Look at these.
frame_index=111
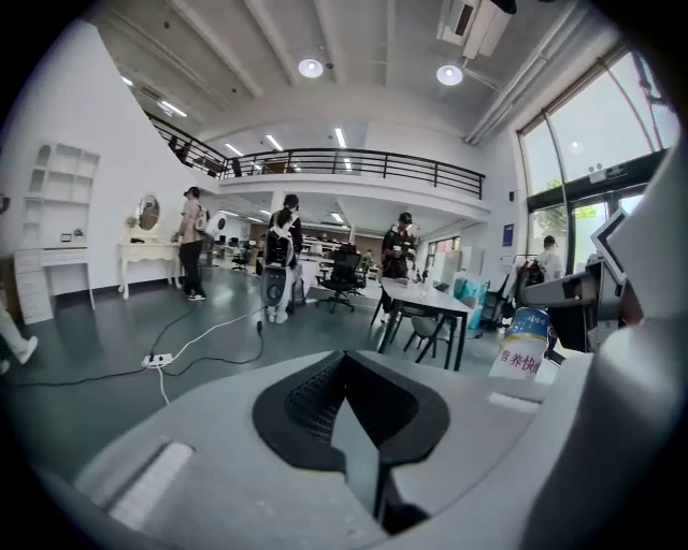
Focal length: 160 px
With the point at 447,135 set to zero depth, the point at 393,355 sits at -1.7 metres.
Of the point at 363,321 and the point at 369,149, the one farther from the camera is the point at 369,149.
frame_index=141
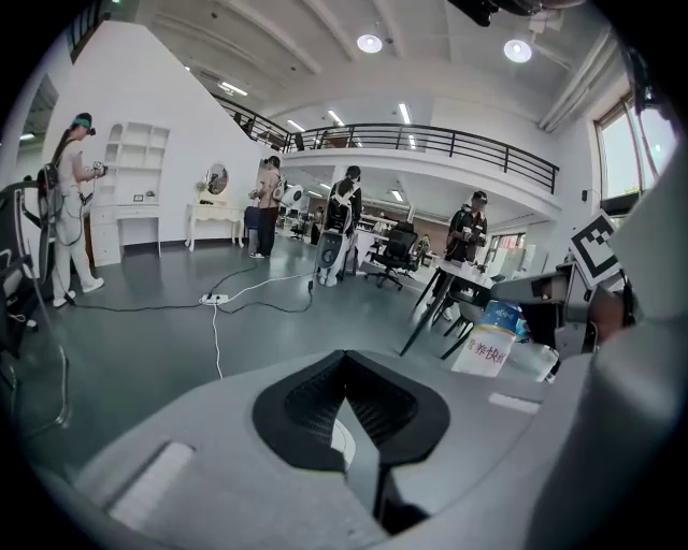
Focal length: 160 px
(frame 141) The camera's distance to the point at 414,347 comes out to 1.3 metres.
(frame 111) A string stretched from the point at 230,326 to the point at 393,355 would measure 1.8 metres.
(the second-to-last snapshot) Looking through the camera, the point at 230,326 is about 1.6 metres away.
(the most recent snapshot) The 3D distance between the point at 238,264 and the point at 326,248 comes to 1.3 metres.
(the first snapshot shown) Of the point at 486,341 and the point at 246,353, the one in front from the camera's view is the point at 246,353.
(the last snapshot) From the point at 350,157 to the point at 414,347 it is 4.6 metres.
